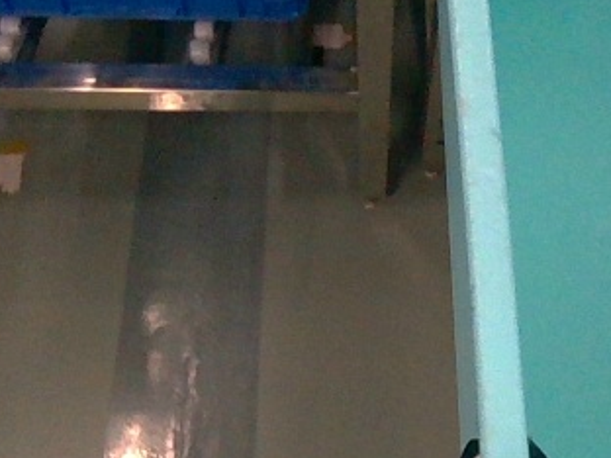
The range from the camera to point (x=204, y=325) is 42.4 inches.
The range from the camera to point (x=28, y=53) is 40.6 inches.
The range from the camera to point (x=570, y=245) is 6.5 inches.
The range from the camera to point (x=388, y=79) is 34.9 inches.
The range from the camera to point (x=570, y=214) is 6.6 inches.
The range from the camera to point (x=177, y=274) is 44.1 inches.
